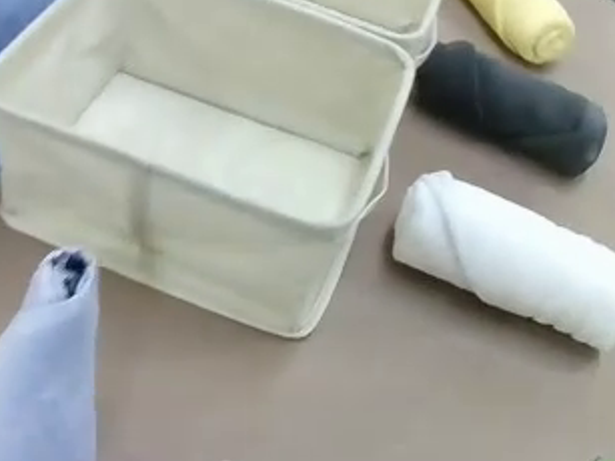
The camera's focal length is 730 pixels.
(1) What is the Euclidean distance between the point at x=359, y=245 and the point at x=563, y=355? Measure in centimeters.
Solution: Close to 20.8cm.
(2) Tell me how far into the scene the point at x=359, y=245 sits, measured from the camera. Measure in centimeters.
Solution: About 63.5cm from the camera.
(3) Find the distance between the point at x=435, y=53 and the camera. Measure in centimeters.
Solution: About 72.6cm.
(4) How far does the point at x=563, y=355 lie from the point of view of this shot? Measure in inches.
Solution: Roughly 24.0in.
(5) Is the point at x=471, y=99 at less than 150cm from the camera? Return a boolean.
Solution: True
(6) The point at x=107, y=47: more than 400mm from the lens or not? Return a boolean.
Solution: True
